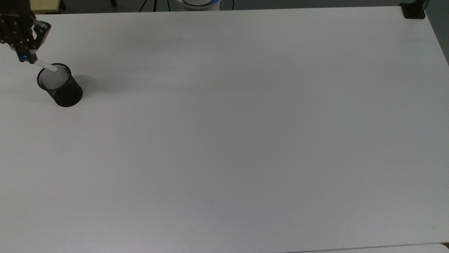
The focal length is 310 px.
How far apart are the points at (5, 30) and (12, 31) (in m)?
0.012
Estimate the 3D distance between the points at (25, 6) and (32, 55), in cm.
11.6
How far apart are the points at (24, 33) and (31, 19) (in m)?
0.039
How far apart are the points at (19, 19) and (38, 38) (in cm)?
4.5
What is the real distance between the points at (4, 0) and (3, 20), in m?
0.062
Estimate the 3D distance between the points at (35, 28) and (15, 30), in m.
0.042
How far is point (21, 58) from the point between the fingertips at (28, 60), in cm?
1.5
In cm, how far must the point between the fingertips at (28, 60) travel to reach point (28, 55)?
2.8
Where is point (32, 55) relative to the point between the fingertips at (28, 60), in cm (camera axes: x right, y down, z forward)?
2.0, -0.7, -1.9
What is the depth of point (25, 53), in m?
0.687
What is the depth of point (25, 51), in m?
0.660
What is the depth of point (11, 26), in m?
0.618
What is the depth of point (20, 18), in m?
0.605
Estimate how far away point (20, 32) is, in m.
0.620
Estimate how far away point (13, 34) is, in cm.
63.8
